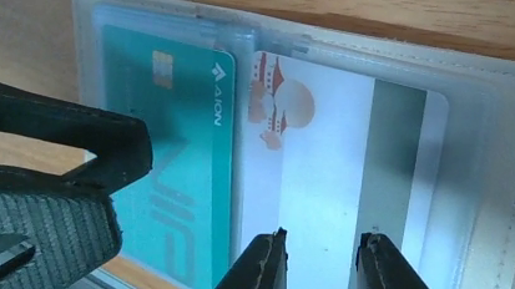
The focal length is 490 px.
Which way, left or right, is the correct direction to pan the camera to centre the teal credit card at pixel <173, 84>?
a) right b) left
b) left
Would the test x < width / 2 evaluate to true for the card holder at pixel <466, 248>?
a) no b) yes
a) no
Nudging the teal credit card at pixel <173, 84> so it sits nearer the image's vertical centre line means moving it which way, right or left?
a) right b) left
a) right
